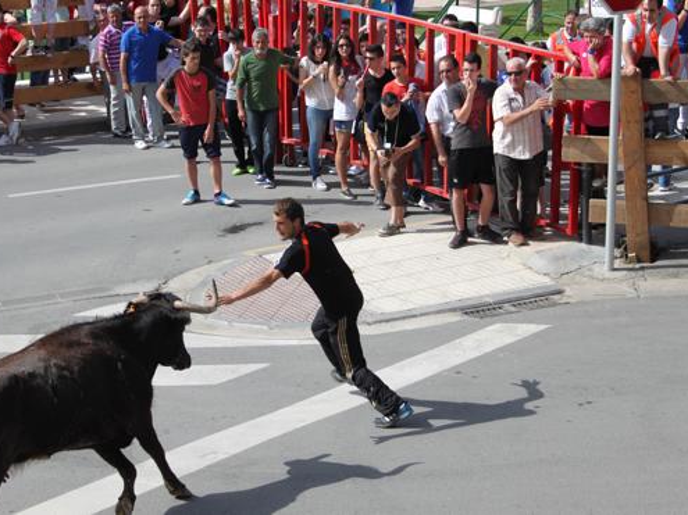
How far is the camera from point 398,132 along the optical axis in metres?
14.6

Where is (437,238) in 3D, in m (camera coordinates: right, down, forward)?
(0.98, -0.20, 14.38)

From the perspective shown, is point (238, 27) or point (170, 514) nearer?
point (170, 514)

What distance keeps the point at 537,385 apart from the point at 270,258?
4.28 m

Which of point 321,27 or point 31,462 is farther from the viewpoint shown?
point 321,27

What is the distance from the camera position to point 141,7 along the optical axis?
19.1 metres

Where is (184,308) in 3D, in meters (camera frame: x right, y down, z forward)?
(-0.98, 0.32, 8.37)

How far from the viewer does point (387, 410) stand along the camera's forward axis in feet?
30.9

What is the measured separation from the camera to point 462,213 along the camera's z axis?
14.0 meters

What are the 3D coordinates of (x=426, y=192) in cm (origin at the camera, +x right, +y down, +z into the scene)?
(94, -75, 1573)

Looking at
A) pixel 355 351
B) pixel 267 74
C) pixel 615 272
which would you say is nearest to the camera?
pixel 355 351

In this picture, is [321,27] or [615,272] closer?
[615,272]

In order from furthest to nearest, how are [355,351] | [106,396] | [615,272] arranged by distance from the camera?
[615,272] > [355,351] > [106,396]

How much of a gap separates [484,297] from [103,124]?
1030cm

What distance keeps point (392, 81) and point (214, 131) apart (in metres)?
2.14

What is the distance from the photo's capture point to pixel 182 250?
1436 centimetres

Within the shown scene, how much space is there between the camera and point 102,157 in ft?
62.0

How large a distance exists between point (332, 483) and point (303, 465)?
0.37m

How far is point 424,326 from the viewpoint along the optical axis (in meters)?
11.9

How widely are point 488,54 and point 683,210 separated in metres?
2.75

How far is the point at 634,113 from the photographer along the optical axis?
12.8 metres

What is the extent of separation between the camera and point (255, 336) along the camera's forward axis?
1186 cm

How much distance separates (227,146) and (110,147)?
1703 millimetres
